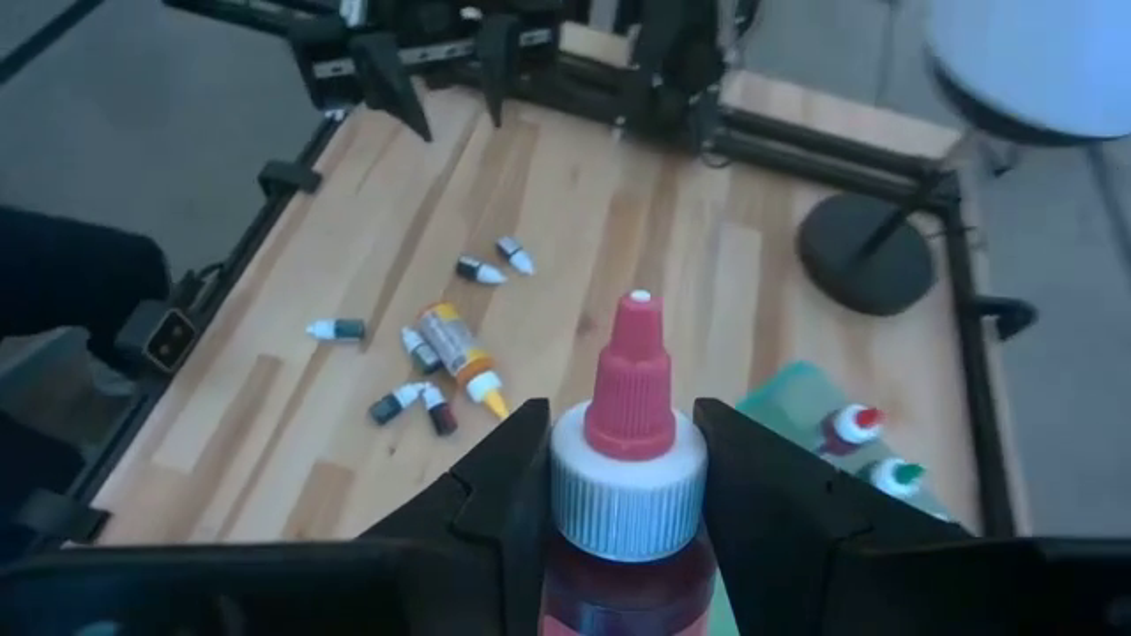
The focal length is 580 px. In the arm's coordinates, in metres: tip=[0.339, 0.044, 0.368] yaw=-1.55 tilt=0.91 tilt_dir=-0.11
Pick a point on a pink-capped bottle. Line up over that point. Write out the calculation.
Pink-capped bottle: at (628, 451)
Spot straight below the gripper: (622, 418)
Offset right in the image ~ -0.004 m
Offset up in the image ~ -0.013 m
Image right, in the arm's axes = (cos(yaw), sin(yaw)) = (cos(-1.55), sin(-1.55)) = (0.021, -1.000)
Image up, in the arm's axes = (-sin(yaw), cos(yaw)) = (1.000, 0.021)
Move = offset right * image right + offset up * image up = -0.004 * (0.021, -1.000) + (-0.013) * (1.000, 0.021) = (-0.013, 0.004) m
Goal = tip + move = (0.339, 0.044) + (-0.013, 0.004) = (0.326, 0.048) m
Length of the move = sqrt((-0.013)**2 + 0.004**2) = 0.014 m
Lined up to begin with (within 0.02 m)? 0.014 < 0.02, so yes
